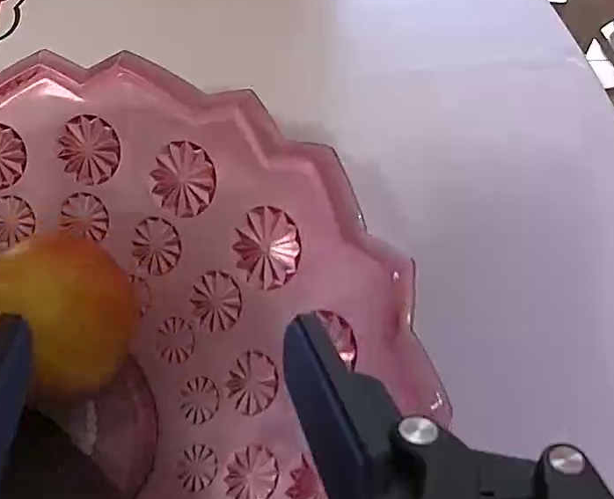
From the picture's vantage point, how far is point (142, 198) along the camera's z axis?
8.07 inches

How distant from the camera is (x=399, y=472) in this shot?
8.0cm

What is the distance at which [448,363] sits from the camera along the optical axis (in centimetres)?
22.2

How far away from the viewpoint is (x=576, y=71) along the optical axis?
0.31 metres

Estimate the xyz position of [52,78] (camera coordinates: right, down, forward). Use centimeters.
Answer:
(-10.0, -6.8, 18.9)

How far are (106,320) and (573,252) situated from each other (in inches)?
8.62

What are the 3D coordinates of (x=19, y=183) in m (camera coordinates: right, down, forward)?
(-0.120, -0.027, 0.202)

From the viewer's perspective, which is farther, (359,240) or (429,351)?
(429,351)

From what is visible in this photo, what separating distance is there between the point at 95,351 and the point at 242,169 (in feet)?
0.27

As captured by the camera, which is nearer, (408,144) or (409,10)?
(408,144)

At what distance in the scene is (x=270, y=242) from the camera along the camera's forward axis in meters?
0.19

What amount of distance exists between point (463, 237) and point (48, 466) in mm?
197

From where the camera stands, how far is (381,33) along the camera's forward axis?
304 millimetres

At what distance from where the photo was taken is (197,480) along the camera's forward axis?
0.594 feet

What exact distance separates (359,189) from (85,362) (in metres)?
0.15

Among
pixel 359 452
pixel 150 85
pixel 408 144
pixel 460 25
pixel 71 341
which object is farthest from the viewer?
pixel 460 25

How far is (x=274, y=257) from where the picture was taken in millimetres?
188

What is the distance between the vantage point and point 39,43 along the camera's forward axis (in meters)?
0.28

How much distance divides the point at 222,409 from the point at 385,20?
0.24m

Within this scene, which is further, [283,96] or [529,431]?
[283,96]

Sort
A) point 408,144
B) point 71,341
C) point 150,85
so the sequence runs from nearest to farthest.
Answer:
point 71,341 < point 150,85 < point 408,144

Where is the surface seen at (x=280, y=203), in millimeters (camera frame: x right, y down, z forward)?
(-9, -16, 185)

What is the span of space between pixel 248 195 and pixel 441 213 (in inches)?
4.18
